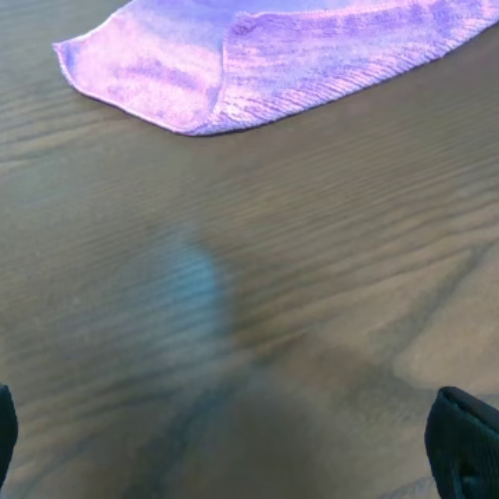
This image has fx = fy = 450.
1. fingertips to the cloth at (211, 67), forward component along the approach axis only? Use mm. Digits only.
277
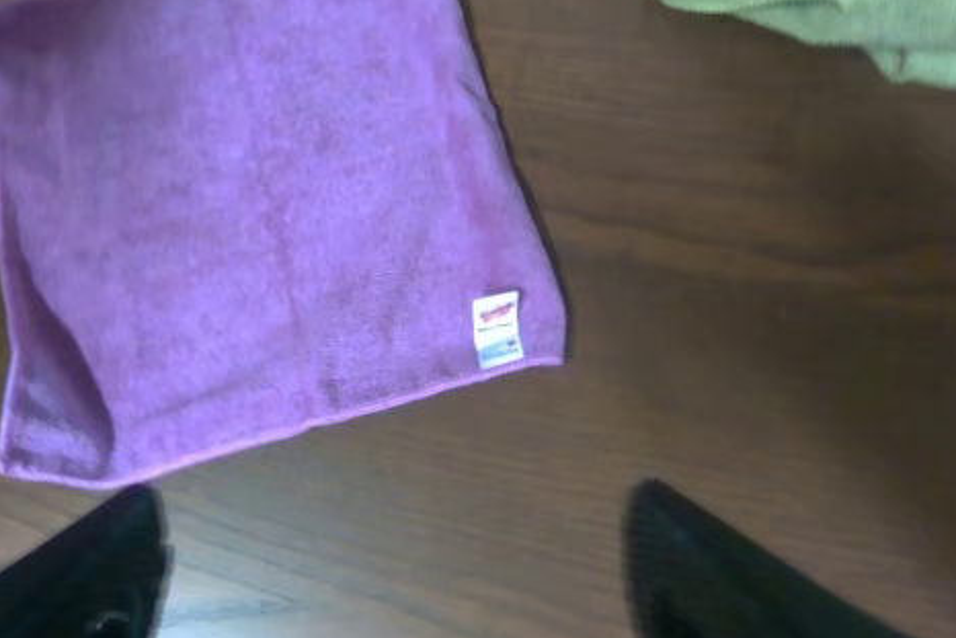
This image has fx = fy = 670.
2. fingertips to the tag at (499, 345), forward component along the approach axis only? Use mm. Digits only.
201
